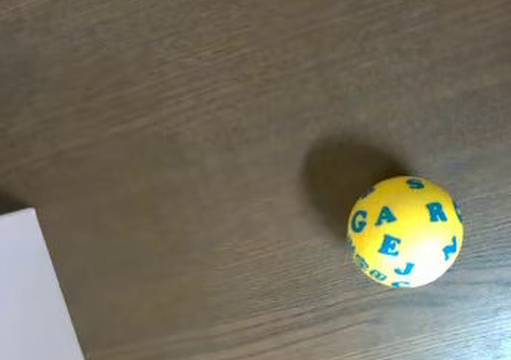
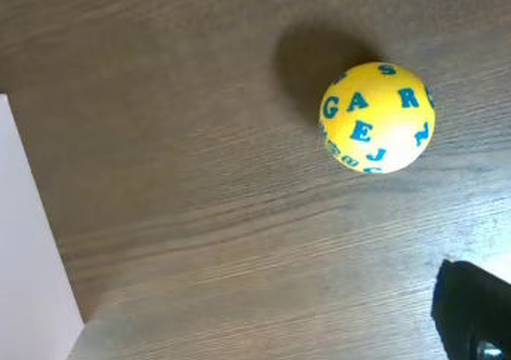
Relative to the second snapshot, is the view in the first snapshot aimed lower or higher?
higher
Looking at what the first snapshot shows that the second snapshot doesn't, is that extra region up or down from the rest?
up
